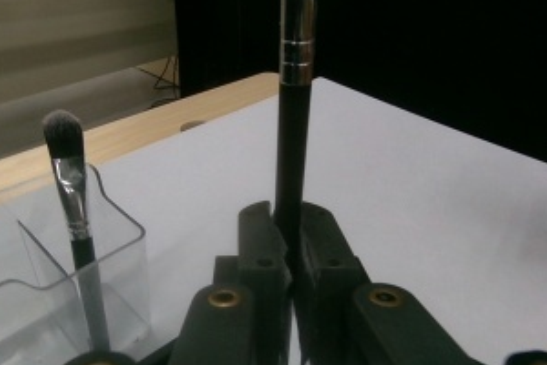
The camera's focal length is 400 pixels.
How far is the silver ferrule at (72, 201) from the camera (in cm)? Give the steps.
True size: about 4.3 cm
Opposite edges: (68, 159), (76, 239)
Size in the image = sqrt((76 - 68)^2 + (239 - 159)^2) = 80 px
Depth = focal length * true size / size in the image = 400 * 4.3 / 80 = 21.5 cm
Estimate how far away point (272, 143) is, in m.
0.461
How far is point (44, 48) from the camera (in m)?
1.369
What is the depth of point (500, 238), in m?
0.368
